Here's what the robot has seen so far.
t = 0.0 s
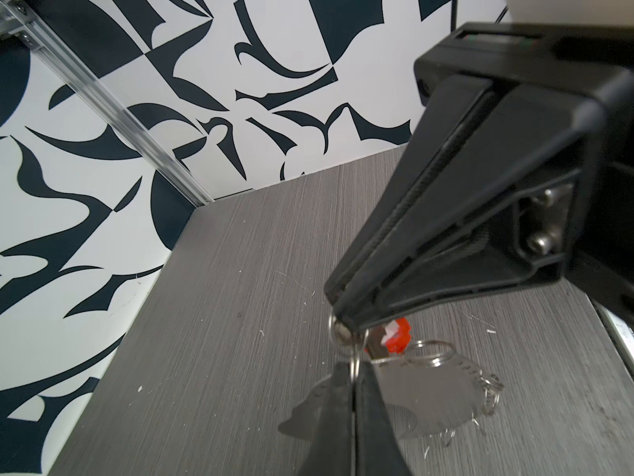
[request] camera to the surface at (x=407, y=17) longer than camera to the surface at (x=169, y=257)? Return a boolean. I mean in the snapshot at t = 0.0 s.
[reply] false
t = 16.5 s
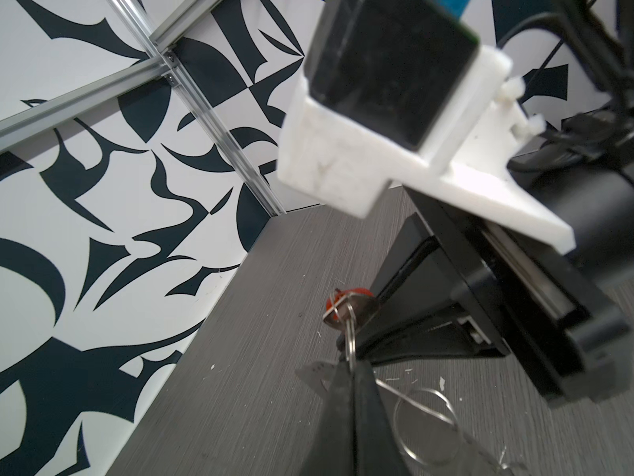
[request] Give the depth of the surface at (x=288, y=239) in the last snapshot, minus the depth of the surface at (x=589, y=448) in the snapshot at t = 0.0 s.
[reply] 0.488 metres
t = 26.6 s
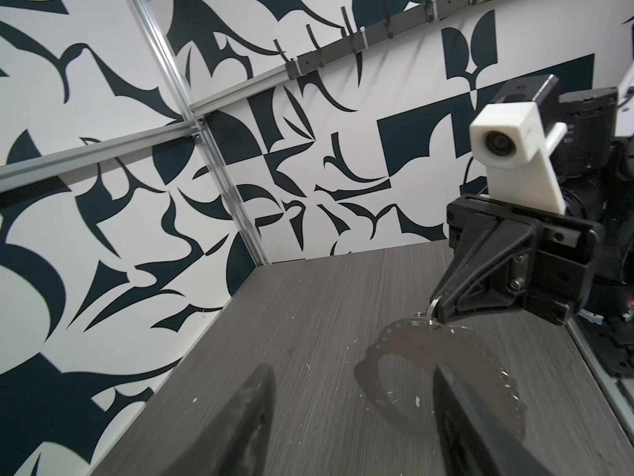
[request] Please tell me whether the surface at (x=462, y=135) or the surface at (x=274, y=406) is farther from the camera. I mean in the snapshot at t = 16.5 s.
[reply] the surface at (x=274, y=406)
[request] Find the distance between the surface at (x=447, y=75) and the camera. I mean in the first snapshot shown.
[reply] around 0.084 metres
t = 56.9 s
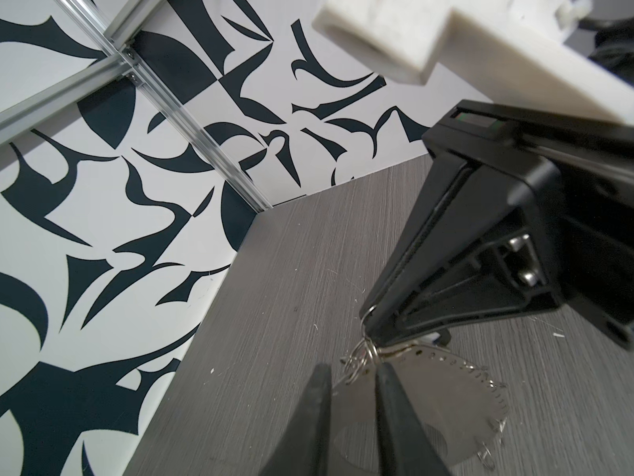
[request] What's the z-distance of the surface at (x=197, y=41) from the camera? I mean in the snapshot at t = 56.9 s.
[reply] around 0.566 metres
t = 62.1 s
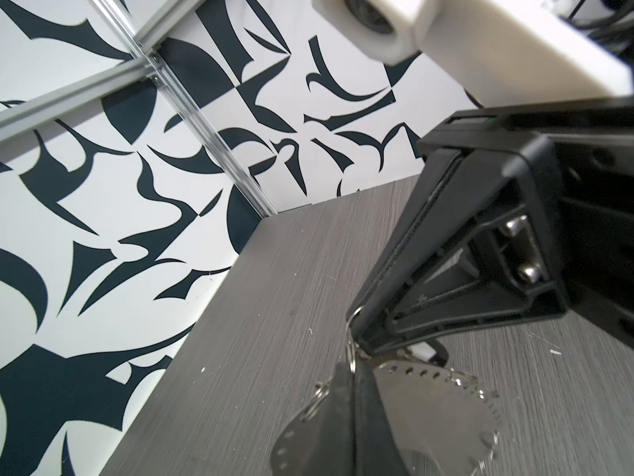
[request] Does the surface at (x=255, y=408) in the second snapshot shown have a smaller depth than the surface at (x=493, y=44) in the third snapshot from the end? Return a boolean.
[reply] true
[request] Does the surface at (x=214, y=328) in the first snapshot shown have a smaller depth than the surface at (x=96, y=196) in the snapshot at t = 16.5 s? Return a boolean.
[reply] true
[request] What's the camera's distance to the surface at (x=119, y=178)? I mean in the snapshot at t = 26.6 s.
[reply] around 0.598 metres
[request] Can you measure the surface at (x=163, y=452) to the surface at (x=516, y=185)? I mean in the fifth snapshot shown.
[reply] around 0.520 metres
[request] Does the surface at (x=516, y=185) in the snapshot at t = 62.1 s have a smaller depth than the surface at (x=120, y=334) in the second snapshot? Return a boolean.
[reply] true
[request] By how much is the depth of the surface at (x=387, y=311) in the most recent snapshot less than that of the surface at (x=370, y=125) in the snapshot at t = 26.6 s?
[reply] 0.542 metres
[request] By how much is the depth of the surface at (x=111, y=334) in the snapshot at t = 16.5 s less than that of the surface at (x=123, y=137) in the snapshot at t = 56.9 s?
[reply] 0.084 metres
